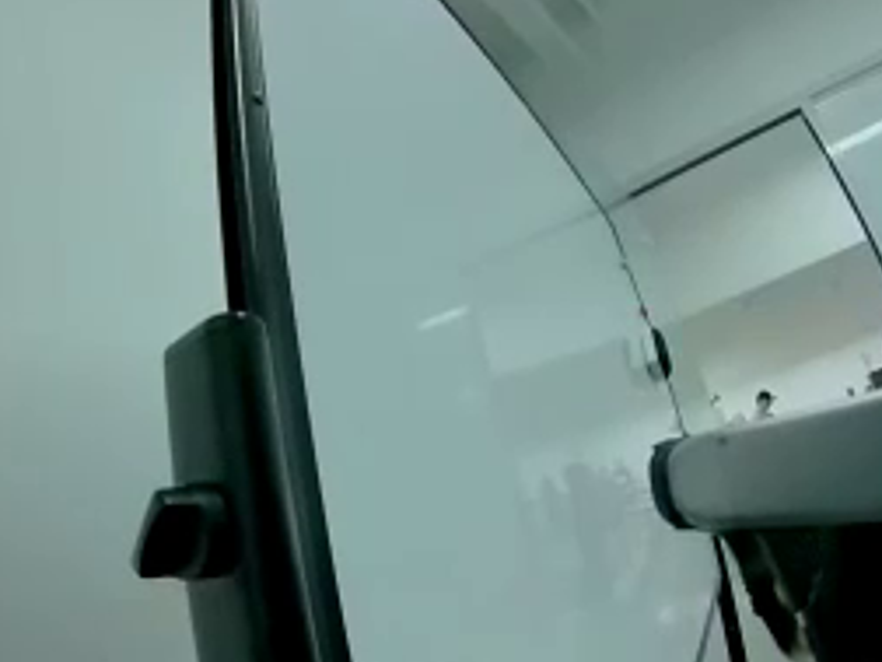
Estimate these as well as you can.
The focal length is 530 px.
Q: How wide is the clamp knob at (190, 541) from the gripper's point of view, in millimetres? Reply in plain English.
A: For the clamp knob at (190, 541), the width is 22 mm.
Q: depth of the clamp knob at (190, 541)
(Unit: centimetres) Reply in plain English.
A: Along the camera's viewing axis, the clamp knob at (190, 541) is 11.5 cm out.
